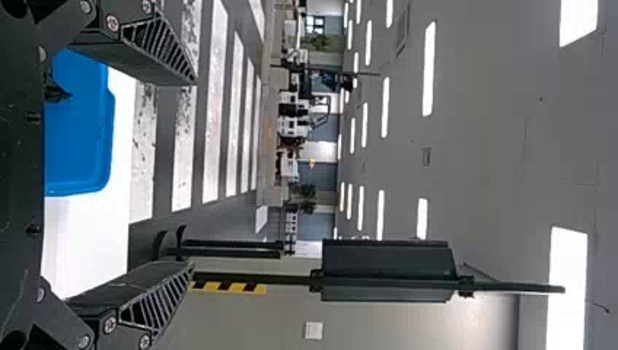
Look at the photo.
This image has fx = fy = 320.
### How far does the camera sit from the surface at column 346, row 188, in m? Leave out the unit.
8.27

### What's nearer the camera in this picture, the surface at column 465, row 171 or the surface at column 433, row 258?
surface at column 433, row 258

### Given the surface at column 601, row 69 and the surface at column 394, row 123, return the one closer to the camera.
surface at column 601, row 69

### How far back from the lens is the surface at column 359, row 216, in m? Leave out the unit.
6.98

### How far are the surface at column 346, row 188 and the surface at column 601, row 69 from each other, in m? Leave out the unit.
6.70

### Estimate the true distance between the surface at column 394, row 123 and the surface at column 433, row 258. Report lengths in m. Leave out the unit.
4.06

### What distance is the surface at column 561, row 298 from the camera at, in m? Leave out the unit.
1.84

### Distance of the surface at column 359, row 216 relative to the surface at column 561, row 298, in m? Leave out the unit.
5.16

